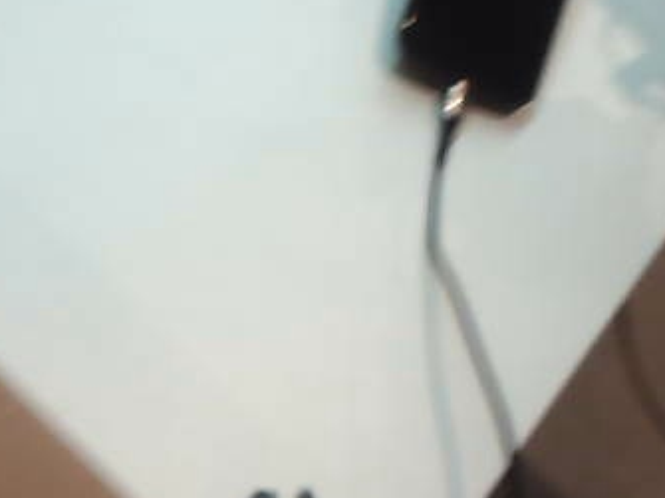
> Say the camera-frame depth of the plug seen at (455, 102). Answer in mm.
444
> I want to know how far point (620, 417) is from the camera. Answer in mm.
1295
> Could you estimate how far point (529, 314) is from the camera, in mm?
430
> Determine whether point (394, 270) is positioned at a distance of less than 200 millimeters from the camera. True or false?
false
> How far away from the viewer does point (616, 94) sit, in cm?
50
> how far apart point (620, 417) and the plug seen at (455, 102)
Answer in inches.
38
